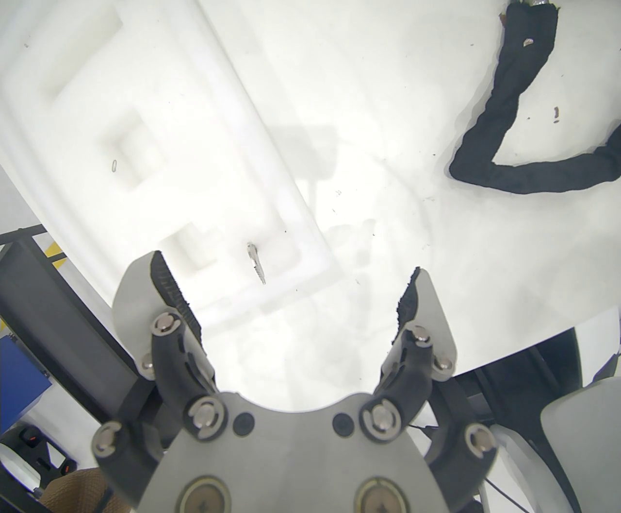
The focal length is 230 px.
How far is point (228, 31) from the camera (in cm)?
16.9
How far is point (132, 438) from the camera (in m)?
0.07
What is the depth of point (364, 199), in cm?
20.1
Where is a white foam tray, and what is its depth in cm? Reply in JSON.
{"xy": [144, 145], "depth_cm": 17.6}
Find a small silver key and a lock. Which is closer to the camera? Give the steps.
Small silver key: pixel (257, 265), depth ≈ 19.0 cm
Lock: pixel (480, 154), depth ≈ 16.0 cm
Compare the depths: 16.0 < 19.0
Closer: lock
